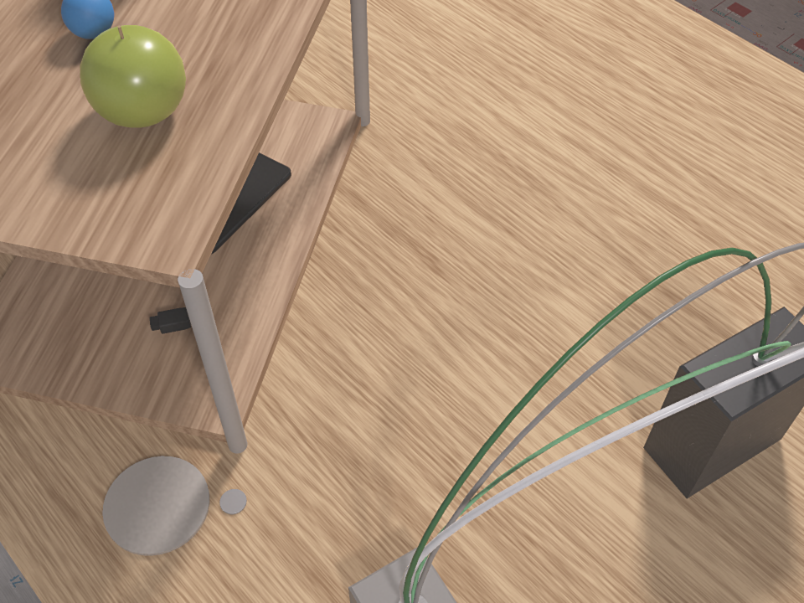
| the plug located at (x=171, y=321) range from camera | 35 inches. |
| line length the plug located at (x=171, y=321) to the surface at (x=700, y=579) | 21 inches. |
| range to the coin located at (x=233, y=502) | 32 inches. |
| depth to the coaster located at (x=156, y=506) | 31 inches. |
